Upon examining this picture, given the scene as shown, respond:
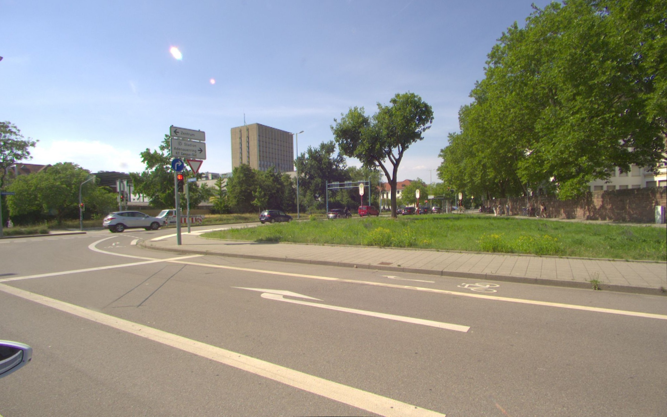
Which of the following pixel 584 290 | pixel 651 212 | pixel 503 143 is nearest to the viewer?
pixel 584 290

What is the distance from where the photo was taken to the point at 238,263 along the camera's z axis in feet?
35.1

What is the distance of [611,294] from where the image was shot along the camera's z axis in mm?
6457

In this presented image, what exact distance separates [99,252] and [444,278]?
13.6 meters

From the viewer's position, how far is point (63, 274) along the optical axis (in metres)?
8.94

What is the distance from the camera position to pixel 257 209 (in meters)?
75.8

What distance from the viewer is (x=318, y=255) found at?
1124 cm

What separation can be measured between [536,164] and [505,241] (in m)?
23.9

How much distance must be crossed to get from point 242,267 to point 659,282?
971 cm

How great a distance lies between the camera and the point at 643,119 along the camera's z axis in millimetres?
21197

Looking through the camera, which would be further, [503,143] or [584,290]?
[503,143]

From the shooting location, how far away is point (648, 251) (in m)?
10.0

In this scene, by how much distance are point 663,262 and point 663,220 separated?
19.1m

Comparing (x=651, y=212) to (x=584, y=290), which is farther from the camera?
(x=651, y=212)

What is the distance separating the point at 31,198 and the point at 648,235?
185ft

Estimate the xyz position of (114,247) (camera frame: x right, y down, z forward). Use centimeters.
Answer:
(-1024, 148, 1595)

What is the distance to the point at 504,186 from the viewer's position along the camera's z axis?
5598 cm

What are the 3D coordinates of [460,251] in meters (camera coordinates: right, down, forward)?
(4.09, 1.13, 10.99)

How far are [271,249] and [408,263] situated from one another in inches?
224

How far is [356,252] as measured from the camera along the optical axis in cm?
1181

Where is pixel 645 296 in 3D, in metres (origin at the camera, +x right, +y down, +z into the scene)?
(5.76, 1.44, 6.30)

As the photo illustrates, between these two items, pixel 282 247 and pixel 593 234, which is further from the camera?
pixel 593 234

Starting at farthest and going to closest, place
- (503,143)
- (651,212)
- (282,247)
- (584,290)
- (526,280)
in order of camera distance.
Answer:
(503,143) → (651,212) → (282,247) → (526,280) → (584,290)
